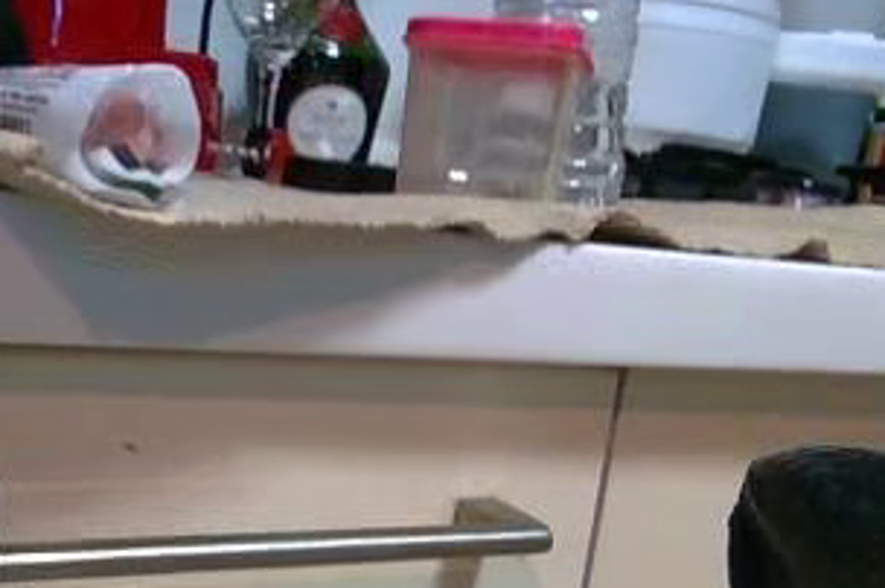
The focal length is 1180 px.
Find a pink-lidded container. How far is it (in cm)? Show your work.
Position in the image: (490, 109)
Endpoints: (405, 103), (576, 113)
Span in pixels = sqrt((576 - 405)**2 + (113 - 103)**2) = 171 px
Physical span ~ 6.3 cm
Depth = focal length * physical span / span in pixels = 1180 * 6.3 / 171 = 43.5 cm
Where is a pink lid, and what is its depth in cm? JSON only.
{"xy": [432, 33], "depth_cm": 42.8}
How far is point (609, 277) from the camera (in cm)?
36.7
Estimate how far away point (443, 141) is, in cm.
43.6
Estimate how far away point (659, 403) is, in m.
0.401
